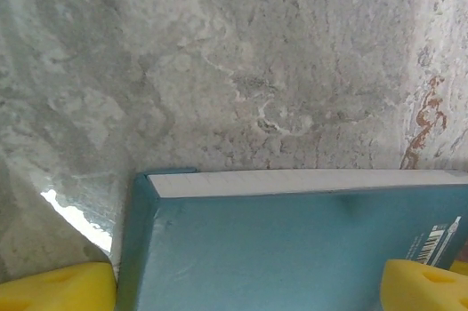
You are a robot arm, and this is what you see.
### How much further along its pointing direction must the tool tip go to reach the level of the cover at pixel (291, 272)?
Looks like 0.009m.

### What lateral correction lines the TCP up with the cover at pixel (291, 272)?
Should be 0.013m to the right.

